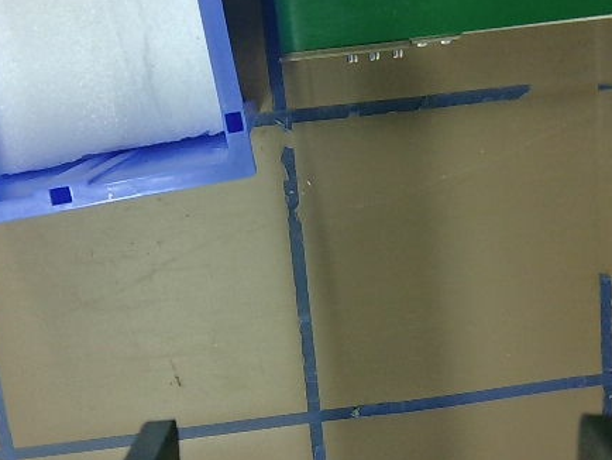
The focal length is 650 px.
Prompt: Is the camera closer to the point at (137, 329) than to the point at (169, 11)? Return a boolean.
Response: false

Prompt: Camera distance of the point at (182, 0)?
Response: about 42.3 centimeters

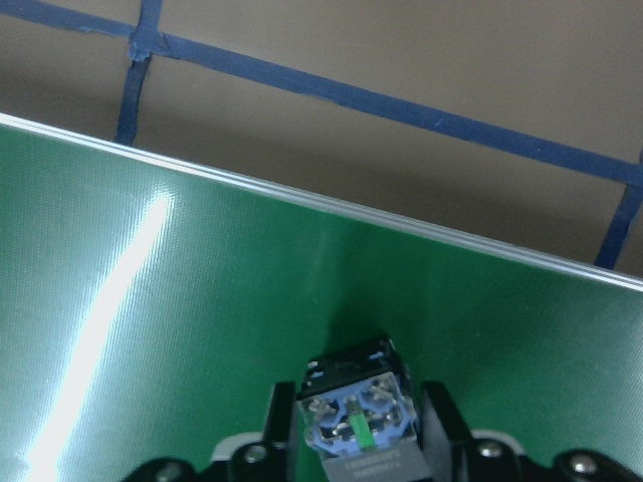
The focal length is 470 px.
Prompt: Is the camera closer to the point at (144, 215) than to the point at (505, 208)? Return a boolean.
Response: true

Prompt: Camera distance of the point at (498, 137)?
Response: about 22.0 centimeters

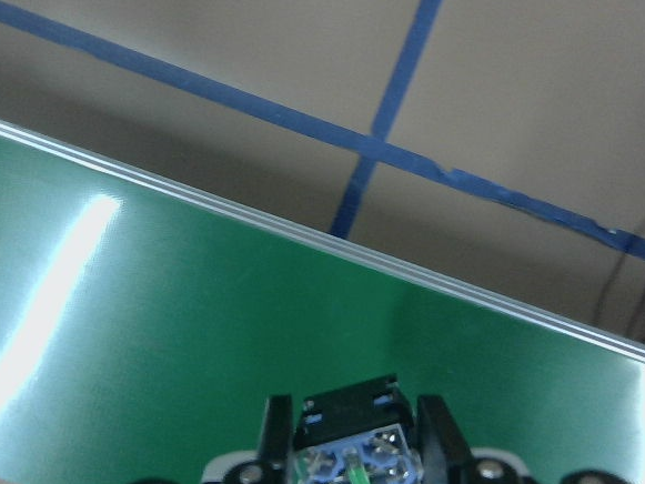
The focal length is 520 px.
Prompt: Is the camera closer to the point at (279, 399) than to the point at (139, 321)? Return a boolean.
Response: true

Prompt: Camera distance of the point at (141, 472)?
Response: about 22.6 centimeters

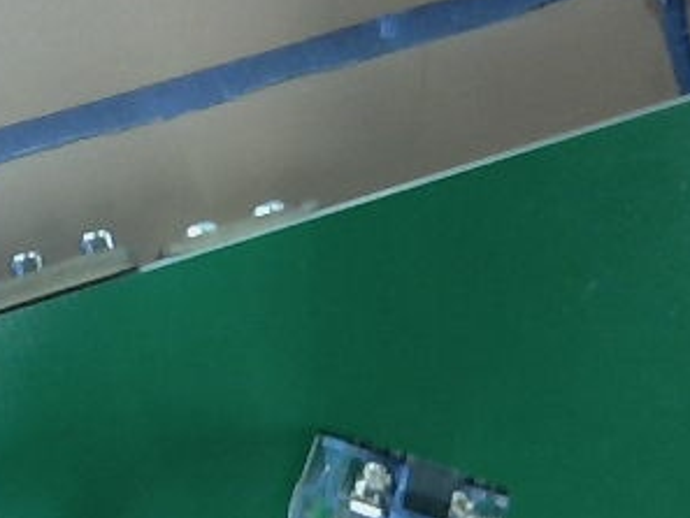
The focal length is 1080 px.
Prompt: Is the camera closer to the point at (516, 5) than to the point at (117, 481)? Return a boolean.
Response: false

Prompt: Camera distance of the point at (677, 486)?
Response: about 22.8 centimeters

